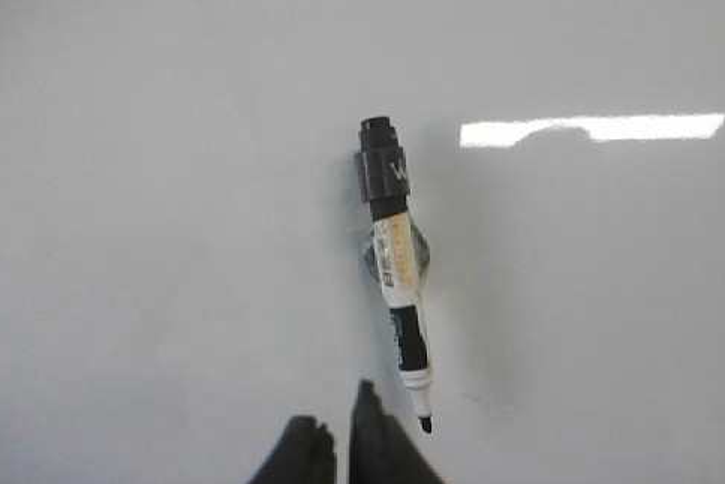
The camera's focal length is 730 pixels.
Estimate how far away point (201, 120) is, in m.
0.340
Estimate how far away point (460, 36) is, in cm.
32.7
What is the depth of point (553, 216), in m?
0.333
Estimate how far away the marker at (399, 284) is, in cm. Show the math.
True size ≈ 13.6 cm
Edge pixels: (374, 119), (421, 425)
Size in the image = √((421 - 374)² + (425 - 119)²) = 310 px
Depth = focal length × true size / size in the image = 730 × 13.6 / 310 = 32.0 cm
